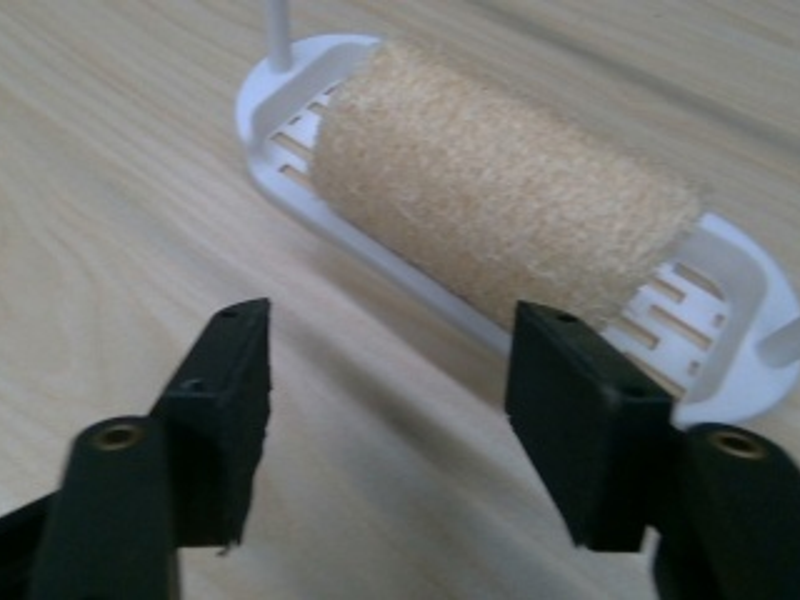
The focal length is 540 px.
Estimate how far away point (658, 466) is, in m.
0.069
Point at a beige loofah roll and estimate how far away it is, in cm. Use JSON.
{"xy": [533, 216], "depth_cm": 11.0}
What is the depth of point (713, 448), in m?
0.064
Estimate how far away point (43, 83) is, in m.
0.190
